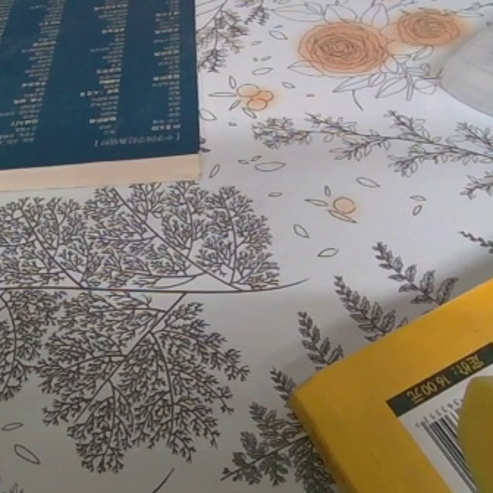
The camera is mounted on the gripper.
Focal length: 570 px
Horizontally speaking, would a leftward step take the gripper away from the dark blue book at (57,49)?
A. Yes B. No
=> B.
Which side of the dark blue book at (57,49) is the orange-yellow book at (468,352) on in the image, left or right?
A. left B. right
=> B.
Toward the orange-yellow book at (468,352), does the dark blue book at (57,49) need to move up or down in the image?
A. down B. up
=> A.
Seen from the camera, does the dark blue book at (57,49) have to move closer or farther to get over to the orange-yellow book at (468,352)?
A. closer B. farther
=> A.
